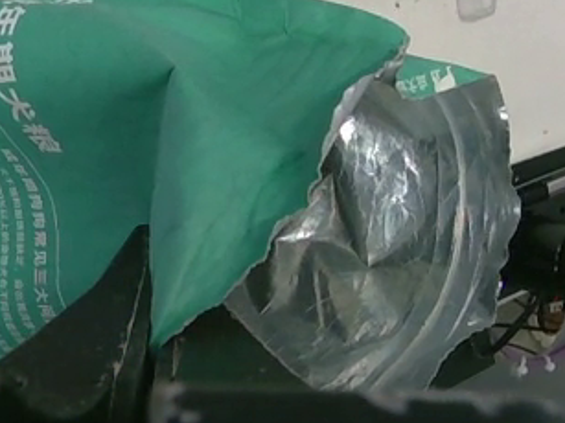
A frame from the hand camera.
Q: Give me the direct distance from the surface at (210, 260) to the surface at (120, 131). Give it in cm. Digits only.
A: 5
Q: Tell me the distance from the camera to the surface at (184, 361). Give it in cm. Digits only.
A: 8
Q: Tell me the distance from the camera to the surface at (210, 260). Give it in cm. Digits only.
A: 10
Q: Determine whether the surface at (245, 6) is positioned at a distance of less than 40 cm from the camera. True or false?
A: True
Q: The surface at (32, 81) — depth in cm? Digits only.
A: 14
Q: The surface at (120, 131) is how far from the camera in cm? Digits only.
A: 14
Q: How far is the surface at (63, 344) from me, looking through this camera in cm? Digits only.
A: 9
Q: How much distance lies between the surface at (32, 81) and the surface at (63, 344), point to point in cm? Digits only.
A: 7
